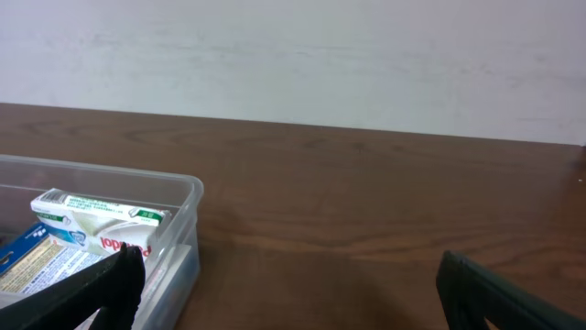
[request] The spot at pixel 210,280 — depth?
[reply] about 28.6 cm
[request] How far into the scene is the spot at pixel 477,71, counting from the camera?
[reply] about 53.8 cm
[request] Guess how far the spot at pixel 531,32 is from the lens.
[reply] about 50.0 cm
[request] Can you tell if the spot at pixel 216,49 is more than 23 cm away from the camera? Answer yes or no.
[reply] yes
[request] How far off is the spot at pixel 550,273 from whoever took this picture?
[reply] about 30.9 cm
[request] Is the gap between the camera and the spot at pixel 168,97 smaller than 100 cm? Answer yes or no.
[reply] yes
